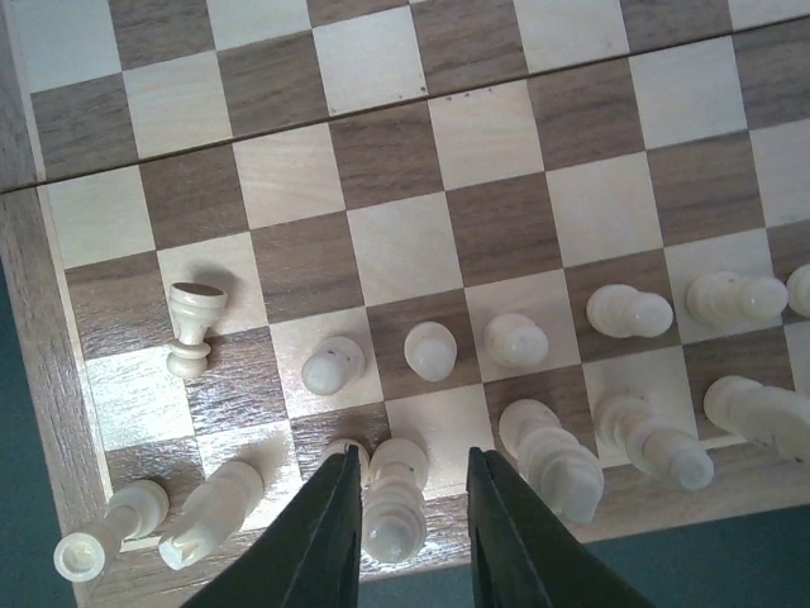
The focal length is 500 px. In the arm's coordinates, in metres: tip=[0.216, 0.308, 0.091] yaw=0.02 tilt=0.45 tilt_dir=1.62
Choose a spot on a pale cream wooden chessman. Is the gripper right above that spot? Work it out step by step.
Pale cream wooden chessman: pixel (766, 414)
Where the gripper would land: (415, 413)
Error right in the image ≈ 0.089 m
Error up in the image ≈ 0.005 m
Image right, in the arm's axes = (cos(yaw), sin(yaw)) = (cos(0.02), sin(0.02)) = (1.000, 0.020)
Image up, in the arm's axes = (-sin(yaw), cos(yaw)) = (-0.020, 1.000)
Move = error right * image right + error up * image up = 0.089 * (1.000, 0.020) + 0.005 * (-0.020, 1.000) = (0.089, 0.007) m
Target = tip + move = (0.216, 0.308) + (0.089, 0.007) = (0.305, 0.315) m
Length of the move = sqrt(0.089^2 + 0.007^2) = 0.089 m
Lined up (within 0.02 m)? 0.089 >= 0.02, so no
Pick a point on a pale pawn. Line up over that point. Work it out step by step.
Pale pawn: pixel (623, 310)
Where the gripper would land: (415, 413)
Error right in the image ≈ 0.055 m
Error up in the image ≈ 0.032 m
Image right, in the arm's axes = (cos(yaw), sin(yaw)) = (cos(0.02), sin(0.02)) = (1.000, 0.020)
Image up, in the arm's axes = (-sin(yaw), cos(yaw)) = (-0.020, 1.000)
Move = error right * image right + error up * image up = 0.055 * (1.000, 0.020) + 0.032 * (-0.020, 1.000) = (0.054, 0.033) m
Target = tip + move = (0.216, 0.308) + (0.054, 0.033) = (0.270, 0.341) m
Length of the move = sqrt(0.054^2 + 0.033^2) = 0.063 m
Lined up to begin with (within 0.02 m)? 0.063 >= 0.02, so no
